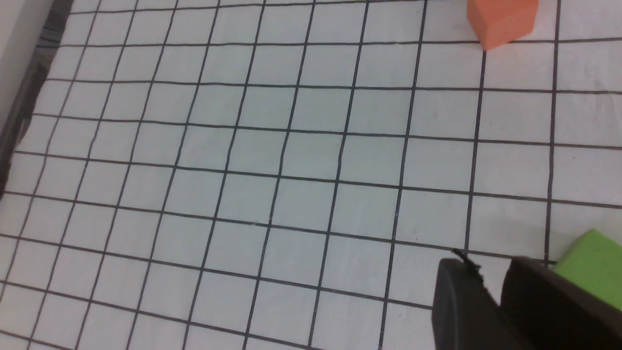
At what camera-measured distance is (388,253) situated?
0.304m

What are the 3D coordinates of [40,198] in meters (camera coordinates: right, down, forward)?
(-0.252, 0.016, 0.407)

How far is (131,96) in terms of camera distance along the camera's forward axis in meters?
0.414

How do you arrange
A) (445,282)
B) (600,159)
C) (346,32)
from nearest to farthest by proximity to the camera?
1. (445,282)
2. (600,159)
3. (346,32)

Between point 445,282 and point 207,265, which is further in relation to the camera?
point 207,265

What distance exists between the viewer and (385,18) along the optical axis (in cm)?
36.2

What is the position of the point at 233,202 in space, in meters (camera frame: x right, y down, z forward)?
(-0.065, 0.018, 0.350)

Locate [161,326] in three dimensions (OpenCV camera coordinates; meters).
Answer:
(-0.116, 0.111, 0.335)

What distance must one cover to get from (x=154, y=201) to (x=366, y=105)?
19.4 centimetres

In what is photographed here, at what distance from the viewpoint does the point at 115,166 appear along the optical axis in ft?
1.295

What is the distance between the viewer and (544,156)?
0.295m

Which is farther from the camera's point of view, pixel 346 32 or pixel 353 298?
pixel 346 32

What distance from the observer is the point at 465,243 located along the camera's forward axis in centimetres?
29.2

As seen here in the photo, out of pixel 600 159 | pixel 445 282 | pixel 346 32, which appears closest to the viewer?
pixel 445 282

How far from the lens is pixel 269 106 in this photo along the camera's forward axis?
0.368 meters

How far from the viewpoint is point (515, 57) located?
32.1 cm

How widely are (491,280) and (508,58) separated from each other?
0.529 feet

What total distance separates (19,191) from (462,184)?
39.8 centimetres

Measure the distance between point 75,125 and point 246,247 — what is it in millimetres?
223

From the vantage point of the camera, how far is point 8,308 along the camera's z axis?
0.378m

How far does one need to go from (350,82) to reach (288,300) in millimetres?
176

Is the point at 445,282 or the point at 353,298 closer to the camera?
the point at 445,282

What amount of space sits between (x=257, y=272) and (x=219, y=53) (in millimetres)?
204
